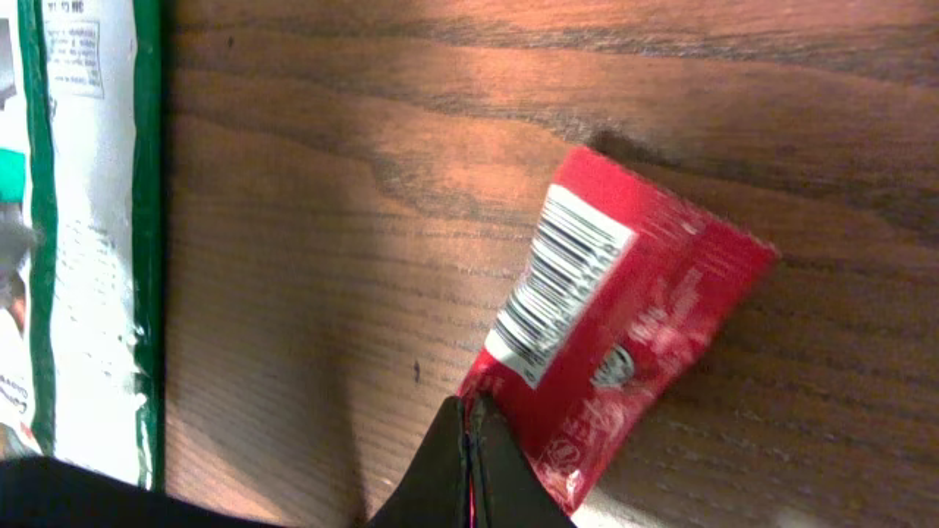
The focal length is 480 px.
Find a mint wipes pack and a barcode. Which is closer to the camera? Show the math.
Mint wipes pack: at (79, 44), depth: about 15.0 cm
Barcode: at (581, 239), depth: about 8.1 cm
Depths: 8.1 < 15.0
Closer to the camera: barcode
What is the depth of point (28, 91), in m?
0.171
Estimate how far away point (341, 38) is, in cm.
11.1
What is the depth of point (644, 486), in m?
0.086
